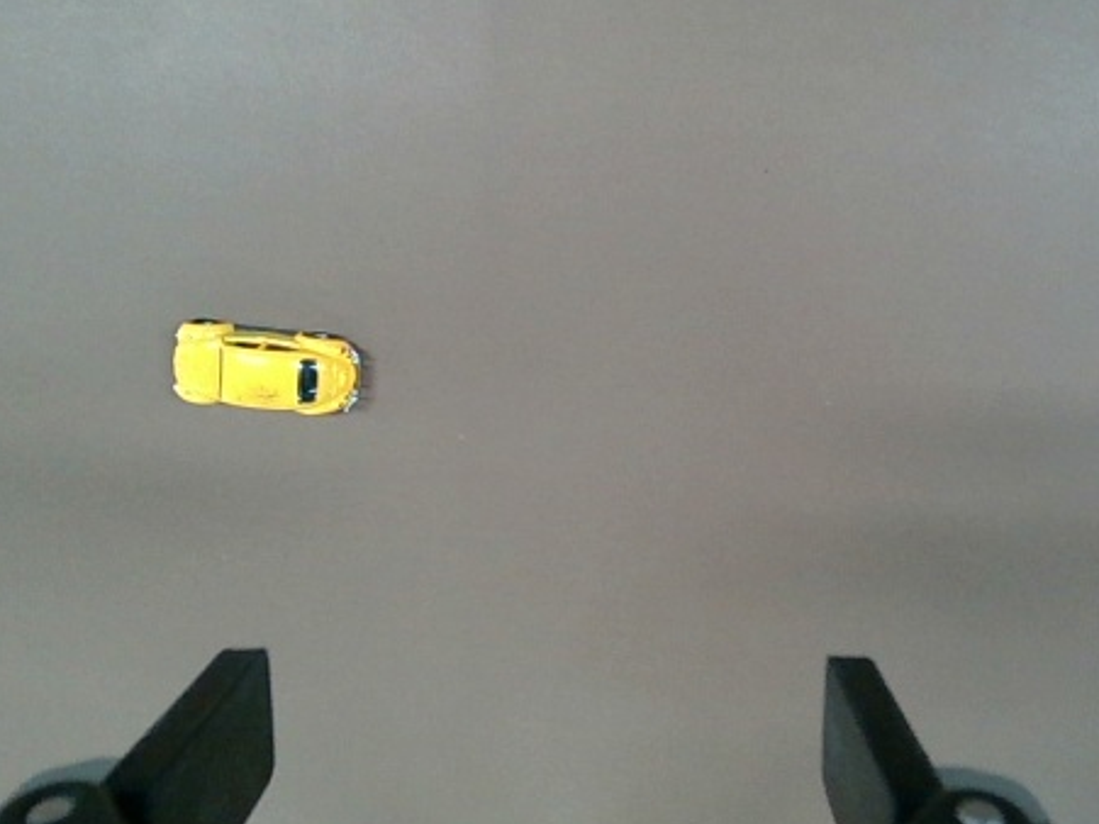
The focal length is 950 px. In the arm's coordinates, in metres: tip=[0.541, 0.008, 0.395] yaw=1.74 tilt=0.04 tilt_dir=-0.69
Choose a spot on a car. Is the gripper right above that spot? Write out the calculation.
Car: pixel (266, 369)
Going straight down, the gripper lands at: (613, 340)
Error right in the image: about -0.194 m
Error up in the image: about -0.011 m
Image right, in the arm's axes = (cos(yaw), sin(yaw)) = (cos(1.74), sin(1.74)) = (-0.168, 0.986)
Image up, in the arm's axes = (-sin(yaw), cos(yaw)) = (-0.986, -0.168)
Move = error right * image right + error up * image up = -0.194 * (-0.168, 0.986) + (-0.011) * (-0.986, -0.168) = (0.043, -0.189) m
New position = tip + move = (0.541, 0.008) + (0.043, -0.189) = (0.584, -0.181) m
Length of the move = sqrt(0.043^2 + (-0.189)^2) = 0.194 m
Lined up (within 0.02 m)? 0.194 >= 0.02, so no
